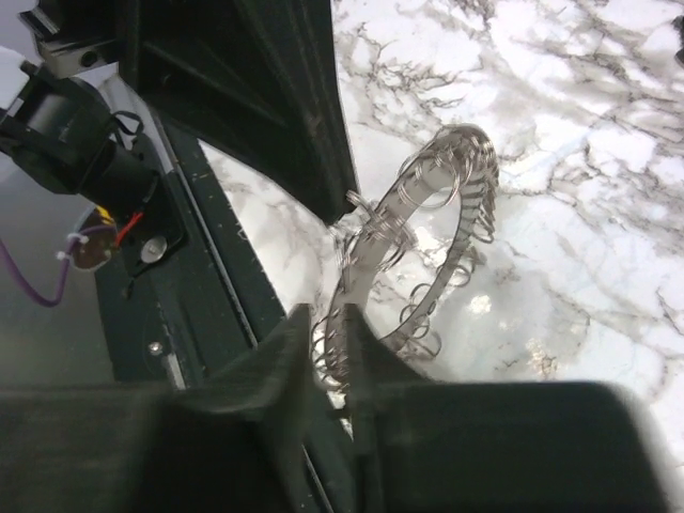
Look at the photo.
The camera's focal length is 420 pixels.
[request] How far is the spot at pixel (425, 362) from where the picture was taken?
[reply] 10.5 inches.
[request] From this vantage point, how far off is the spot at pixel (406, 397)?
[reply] 1.3 inches.
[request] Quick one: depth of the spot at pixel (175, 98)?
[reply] 5.4 inches.
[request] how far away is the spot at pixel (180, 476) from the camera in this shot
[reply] 1.6 inches.
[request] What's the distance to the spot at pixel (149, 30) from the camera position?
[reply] 4.6 inches.
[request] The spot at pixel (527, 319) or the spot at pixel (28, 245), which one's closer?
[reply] The spot at pixel (527, 319).
